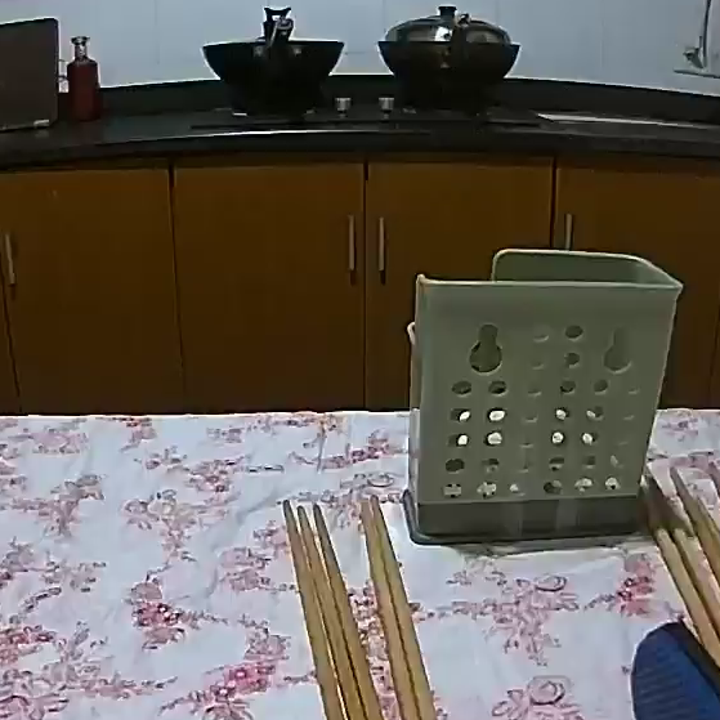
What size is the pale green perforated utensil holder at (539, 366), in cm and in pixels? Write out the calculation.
Real span ~ 15.9 cm
Edge pixels: (539, 541), (547, 252)
Apparent span = sqrt((547 - 539)**2 + (541 - 252)**2) = 289 px
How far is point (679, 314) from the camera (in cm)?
160.0
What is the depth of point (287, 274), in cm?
158.4
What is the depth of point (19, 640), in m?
0.34
